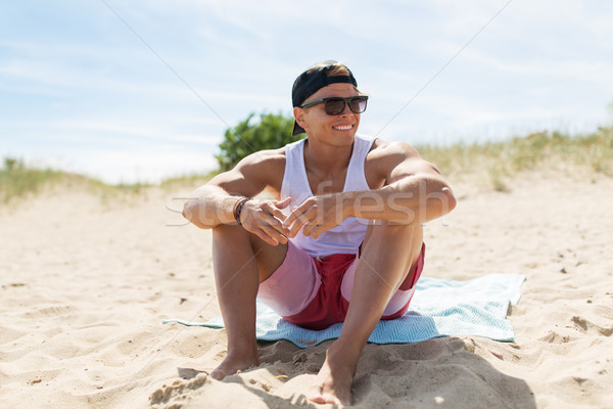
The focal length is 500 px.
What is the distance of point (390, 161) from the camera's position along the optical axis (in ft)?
8.50

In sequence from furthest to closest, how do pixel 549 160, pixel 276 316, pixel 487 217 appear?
pixel 549 160
pixel 487 217
pixel 276 316

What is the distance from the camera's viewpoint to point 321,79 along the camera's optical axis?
2738 mm

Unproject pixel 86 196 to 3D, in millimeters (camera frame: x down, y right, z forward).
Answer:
(-193, -5531, 12508)

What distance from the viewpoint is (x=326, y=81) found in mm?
2738

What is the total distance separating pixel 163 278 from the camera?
483 cm

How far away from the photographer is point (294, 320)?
2.89m

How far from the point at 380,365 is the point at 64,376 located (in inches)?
58.9

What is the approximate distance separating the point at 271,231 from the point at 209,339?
3.35 ft

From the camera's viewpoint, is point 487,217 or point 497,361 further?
point 487,217

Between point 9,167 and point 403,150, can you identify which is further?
point 9,167

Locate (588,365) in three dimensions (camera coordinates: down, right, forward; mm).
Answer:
(644, 1130, 1991)

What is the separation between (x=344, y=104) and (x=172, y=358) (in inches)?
63.1

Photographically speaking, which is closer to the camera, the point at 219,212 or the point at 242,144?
the point at 219,212

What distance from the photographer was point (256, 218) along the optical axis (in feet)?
7.21

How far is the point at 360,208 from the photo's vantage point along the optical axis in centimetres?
210

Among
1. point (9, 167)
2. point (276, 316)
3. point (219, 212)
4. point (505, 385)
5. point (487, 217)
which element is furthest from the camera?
point (9, 167)

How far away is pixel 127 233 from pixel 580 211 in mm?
6939

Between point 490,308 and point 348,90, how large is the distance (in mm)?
1629

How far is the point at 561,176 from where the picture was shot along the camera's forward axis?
28.8 feet

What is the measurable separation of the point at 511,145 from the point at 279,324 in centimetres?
865

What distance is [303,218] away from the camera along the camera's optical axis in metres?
2.11

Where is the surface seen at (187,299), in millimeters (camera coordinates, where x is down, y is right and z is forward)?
(743, -936, 3916)
